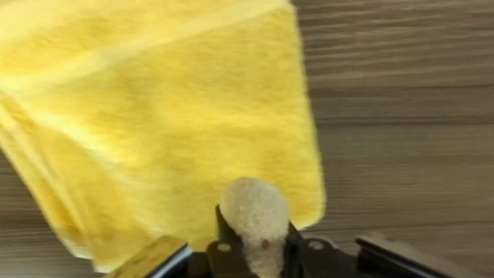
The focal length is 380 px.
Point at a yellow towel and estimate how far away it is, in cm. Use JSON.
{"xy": [178, 118], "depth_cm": 21.4}
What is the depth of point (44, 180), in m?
0.24
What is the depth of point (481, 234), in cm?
26.0
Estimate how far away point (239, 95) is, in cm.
20.5
